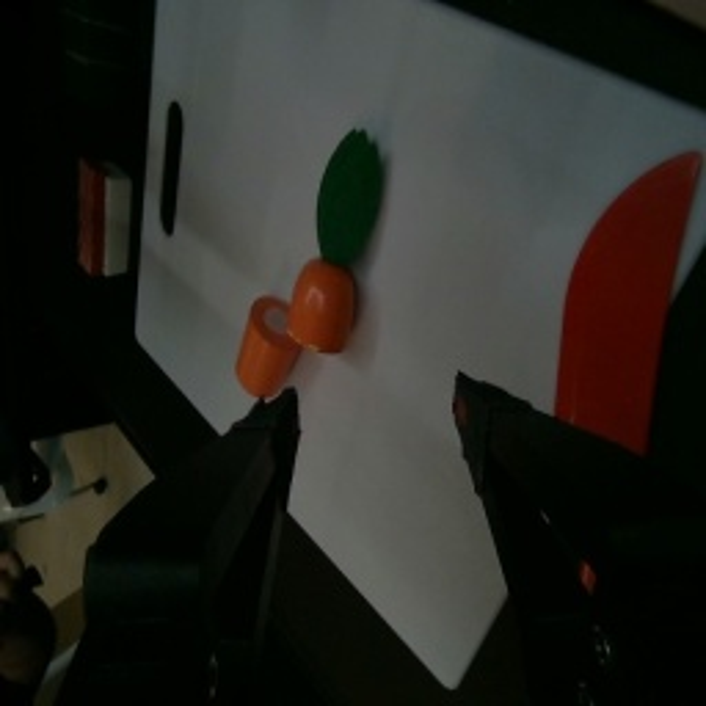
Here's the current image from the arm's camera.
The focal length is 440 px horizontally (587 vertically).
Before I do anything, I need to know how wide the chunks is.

A grasp on the chunks requires a jaw opening of about 0.038 metres.

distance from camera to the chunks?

The distance from the camera to the chunks is 0.249 metres.

